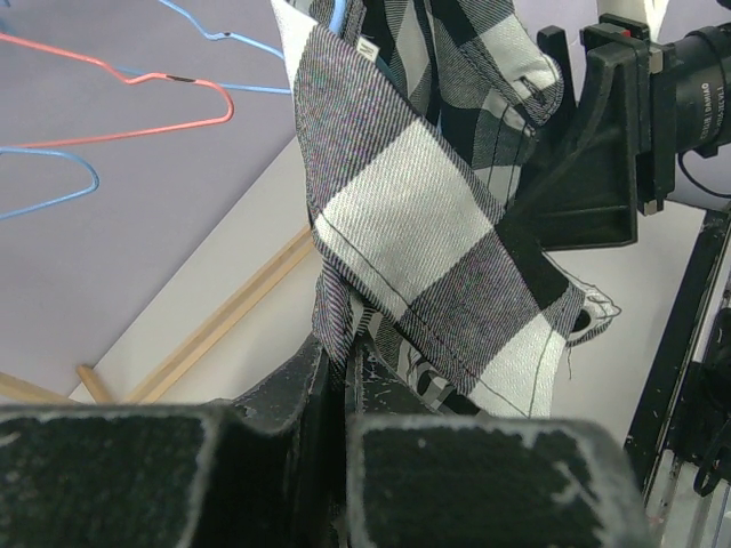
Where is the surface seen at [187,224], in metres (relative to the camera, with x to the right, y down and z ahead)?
(-0.303, -0.090, 0.766)

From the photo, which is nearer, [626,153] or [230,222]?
[626,153]

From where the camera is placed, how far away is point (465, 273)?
13.8 centimetres

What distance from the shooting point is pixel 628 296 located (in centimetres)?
58.2

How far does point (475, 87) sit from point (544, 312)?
123mm

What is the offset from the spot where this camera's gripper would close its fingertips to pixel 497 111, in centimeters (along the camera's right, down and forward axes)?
(6.5, -10.2, 7.3)

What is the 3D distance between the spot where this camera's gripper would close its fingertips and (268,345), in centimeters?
53.3

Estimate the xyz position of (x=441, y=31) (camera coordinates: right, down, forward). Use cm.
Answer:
(3.5, -11.0, 19.9)

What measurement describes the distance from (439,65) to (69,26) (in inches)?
20.62

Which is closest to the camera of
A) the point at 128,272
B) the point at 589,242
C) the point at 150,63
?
the point at 589,242

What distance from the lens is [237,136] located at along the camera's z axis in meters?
0.781

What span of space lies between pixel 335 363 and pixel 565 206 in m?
0.183

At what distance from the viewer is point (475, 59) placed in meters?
0.206

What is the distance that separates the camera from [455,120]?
8.74 inches

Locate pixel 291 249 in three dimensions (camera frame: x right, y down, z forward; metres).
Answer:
(-0.114, -0.044, 0.711)

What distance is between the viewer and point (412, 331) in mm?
136

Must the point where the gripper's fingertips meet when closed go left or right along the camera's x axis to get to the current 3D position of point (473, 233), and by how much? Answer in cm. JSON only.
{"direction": "right", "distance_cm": 3.2}

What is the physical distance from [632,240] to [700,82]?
80 millimetres

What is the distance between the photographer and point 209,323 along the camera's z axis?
2.189ft

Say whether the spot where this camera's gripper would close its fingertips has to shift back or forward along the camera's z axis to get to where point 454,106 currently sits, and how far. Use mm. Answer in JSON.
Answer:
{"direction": "forward", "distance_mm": 70}

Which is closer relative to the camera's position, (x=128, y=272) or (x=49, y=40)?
(x=49, y=40)

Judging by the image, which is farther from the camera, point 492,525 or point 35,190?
point 35,190

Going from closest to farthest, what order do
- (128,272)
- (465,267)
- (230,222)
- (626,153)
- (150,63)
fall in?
(465,267), (626,153), (150,63), (128,272), (230,222)

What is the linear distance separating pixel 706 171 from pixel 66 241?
2.921 feet

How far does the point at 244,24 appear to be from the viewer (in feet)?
2.311

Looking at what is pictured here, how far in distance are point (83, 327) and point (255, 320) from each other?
0.860 ft

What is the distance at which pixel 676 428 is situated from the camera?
49.1 centimetres
